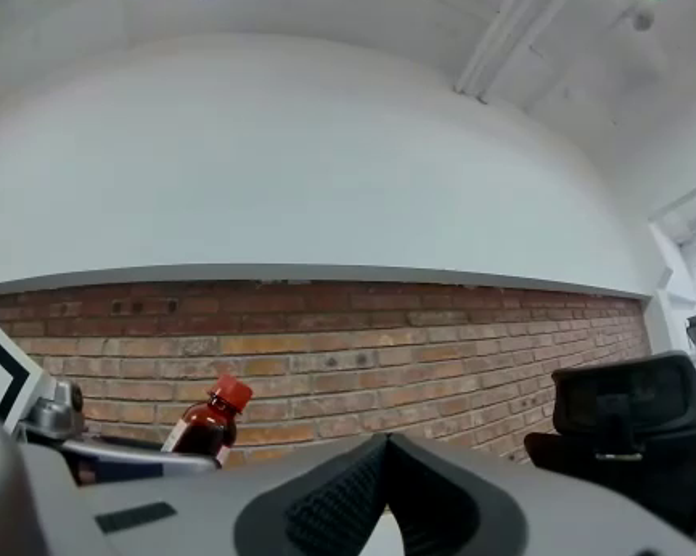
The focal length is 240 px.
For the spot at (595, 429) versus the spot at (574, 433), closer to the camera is the spot at (595, 429).
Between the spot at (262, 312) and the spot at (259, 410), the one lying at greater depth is the spot at (262, 312).
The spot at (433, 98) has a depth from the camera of 47.5 in.
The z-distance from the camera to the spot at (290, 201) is 27.1 in.
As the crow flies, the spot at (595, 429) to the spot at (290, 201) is 36.1 in.
